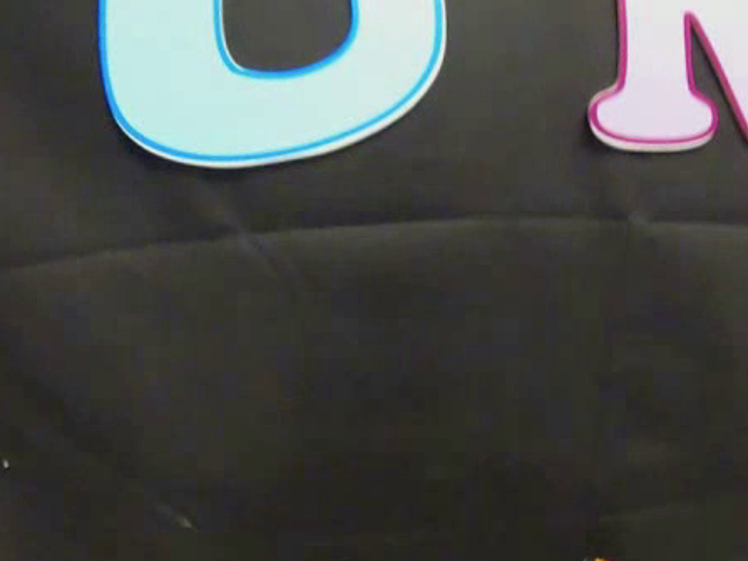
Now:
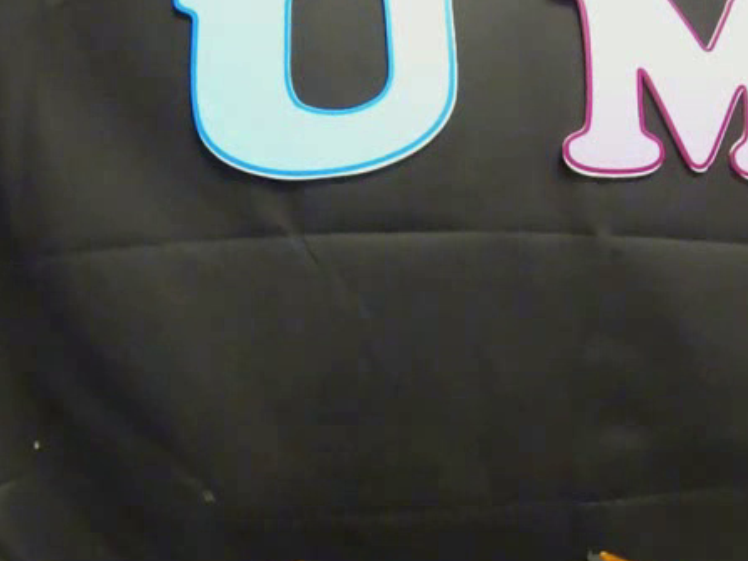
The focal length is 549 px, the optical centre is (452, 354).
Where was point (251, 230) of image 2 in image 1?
[192, 231]
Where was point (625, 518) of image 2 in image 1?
[638, 534]
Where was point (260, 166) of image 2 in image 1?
[189, 151]
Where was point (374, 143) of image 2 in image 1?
[335, 113]
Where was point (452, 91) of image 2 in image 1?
[439, 41]
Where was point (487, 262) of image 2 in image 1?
[490, 258]
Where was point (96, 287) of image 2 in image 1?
[30, 305]
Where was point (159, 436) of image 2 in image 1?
[126, 460]
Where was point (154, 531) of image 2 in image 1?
[138, 550]
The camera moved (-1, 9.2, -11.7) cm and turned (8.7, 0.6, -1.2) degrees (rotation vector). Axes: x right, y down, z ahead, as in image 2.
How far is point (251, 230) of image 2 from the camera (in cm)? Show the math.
Same point in image 1: (192, 231)
Lens distortion: too large to triangulate
Depth by eye: about 55.4 cm
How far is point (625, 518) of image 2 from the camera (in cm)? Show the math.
Same point in image 1: (638, 534)
Lens distortion: too large to triangulate
Depth by eye: about 70.7 cm
